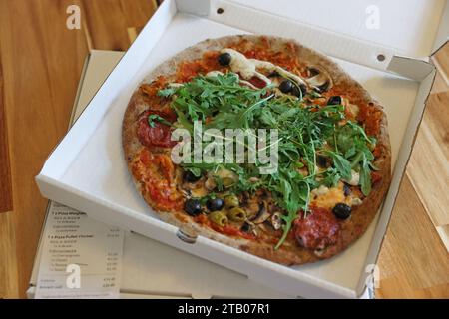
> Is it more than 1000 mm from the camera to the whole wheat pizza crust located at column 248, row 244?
no
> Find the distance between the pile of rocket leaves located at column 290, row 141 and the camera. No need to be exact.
The camera is 889 mm from the pile of rocket leaves located at column 290, row 141.
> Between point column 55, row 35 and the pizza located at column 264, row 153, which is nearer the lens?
The pizza located at column 264, row 153 is nearer the lens.
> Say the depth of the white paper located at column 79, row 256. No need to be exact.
865 mm, roughly.
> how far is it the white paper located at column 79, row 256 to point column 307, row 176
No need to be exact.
Somewhere around 258 mm.
